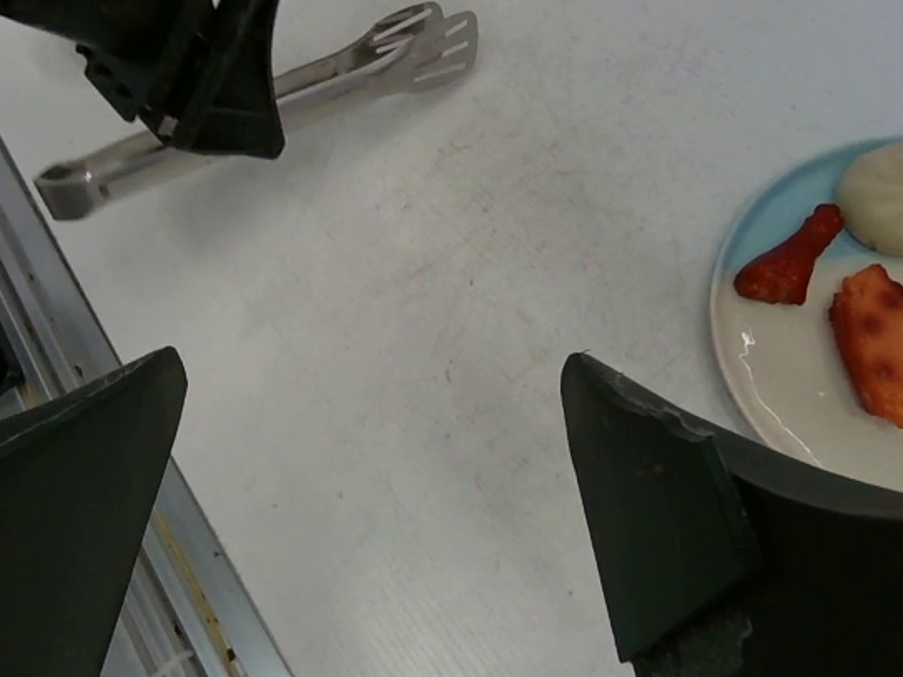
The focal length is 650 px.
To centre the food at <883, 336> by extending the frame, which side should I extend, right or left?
right
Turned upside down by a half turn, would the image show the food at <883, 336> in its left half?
yes
